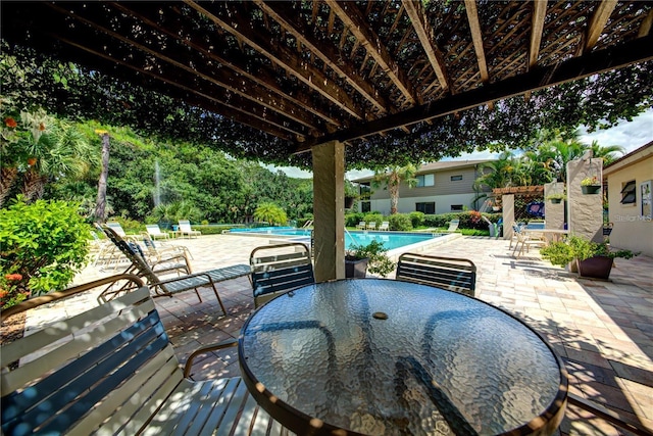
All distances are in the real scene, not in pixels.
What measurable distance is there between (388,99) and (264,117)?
141 centimetres

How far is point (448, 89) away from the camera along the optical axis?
241 cm

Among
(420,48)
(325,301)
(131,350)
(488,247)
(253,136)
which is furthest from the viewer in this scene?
(488,247)

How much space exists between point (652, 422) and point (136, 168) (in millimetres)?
22455

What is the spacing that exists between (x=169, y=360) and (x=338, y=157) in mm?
2901

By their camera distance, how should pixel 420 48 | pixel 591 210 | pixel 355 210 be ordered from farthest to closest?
pixel 355 210 > pixel 591 210 > pixel 420 48

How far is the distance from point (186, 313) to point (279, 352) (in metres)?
2.66

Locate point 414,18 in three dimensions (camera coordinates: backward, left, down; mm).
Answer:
(-1444, -508, -1144)

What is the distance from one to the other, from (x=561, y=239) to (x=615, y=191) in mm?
4254

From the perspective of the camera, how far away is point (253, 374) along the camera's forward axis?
3.02 feet

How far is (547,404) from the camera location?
78 centimetres

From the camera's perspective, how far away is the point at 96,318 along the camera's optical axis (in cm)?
101

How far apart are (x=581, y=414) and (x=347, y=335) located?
1.72 meters

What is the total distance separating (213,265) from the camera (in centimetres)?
597

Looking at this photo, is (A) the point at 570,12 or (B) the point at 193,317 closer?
(A) the point at 570,12

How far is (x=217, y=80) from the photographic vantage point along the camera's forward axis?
2084mm

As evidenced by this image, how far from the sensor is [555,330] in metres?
2.64

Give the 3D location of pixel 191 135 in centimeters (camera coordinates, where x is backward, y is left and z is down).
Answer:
(-326, 175, -107)

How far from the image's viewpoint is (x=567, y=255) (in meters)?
4.57

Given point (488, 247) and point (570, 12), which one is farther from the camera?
point (488, 247)

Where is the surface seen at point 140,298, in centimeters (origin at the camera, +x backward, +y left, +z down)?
(-121, 89, 39)

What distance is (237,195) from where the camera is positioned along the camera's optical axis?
19.9m

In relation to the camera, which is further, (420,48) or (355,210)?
(355,210)
